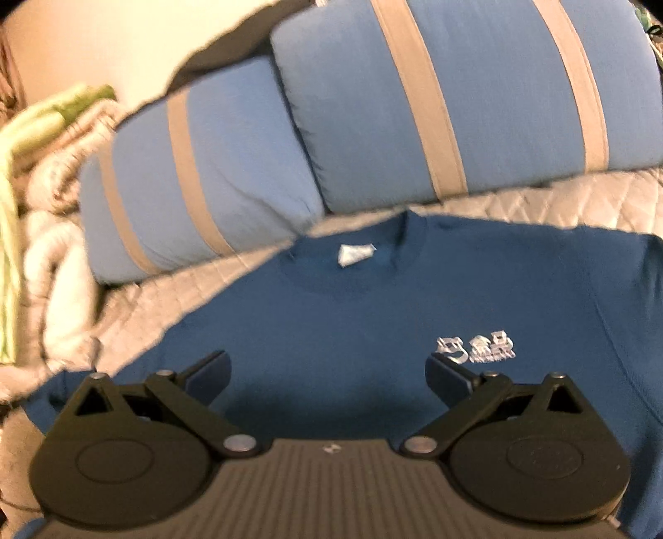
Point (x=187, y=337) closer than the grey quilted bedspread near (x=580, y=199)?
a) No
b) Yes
a
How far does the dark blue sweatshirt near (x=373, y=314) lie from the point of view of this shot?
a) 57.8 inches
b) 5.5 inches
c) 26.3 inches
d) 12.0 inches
d
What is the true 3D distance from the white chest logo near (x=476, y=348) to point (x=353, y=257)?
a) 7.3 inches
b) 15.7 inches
a
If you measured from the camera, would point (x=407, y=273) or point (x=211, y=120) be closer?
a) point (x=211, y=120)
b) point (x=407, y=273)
b
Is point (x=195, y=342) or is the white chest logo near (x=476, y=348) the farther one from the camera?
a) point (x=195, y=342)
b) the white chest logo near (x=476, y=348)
a
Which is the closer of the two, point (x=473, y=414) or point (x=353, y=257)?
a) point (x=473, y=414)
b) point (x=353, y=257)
a
